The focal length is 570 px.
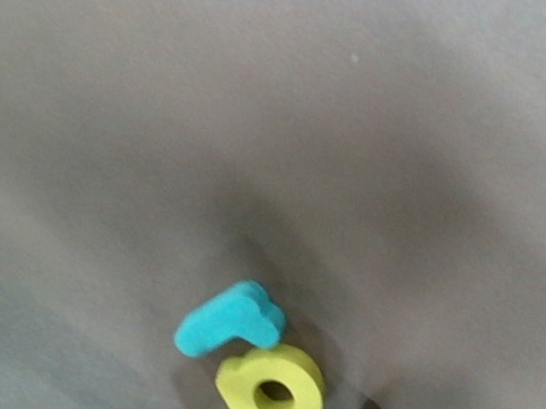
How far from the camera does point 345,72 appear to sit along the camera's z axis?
121 millimetres

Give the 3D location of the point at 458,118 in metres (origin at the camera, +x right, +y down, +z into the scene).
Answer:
(0.039, -0.018, 0.120)

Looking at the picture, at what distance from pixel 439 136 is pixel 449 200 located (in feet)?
0.049

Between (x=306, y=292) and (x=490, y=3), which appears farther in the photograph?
(x=306, y=292)

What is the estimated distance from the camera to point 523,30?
0.370ft

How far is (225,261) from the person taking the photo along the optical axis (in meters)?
0.139

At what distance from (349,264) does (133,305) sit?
0.057m

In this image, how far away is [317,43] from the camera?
120 millimetres

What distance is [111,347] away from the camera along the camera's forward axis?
0.153 m

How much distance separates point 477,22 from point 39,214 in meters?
0.111

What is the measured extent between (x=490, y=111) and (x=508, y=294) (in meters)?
0.043

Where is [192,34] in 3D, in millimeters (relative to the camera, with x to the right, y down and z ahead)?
(-17, -36, 124)

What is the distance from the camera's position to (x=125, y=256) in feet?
0.471

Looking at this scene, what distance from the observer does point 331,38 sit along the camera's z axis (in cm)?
11.9

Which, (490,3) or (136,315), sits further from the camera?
(136,315)

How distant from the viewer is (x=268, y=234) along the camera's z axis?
0.444ft

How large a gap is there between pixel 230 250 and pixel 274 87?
4.0cm

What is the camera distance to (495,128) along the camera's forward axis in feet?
0.392

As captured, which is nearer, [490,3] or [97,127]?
[490,3]

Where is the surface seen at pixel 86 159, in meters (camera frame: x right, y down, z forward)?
(-0.044, -0.011, 0.137)
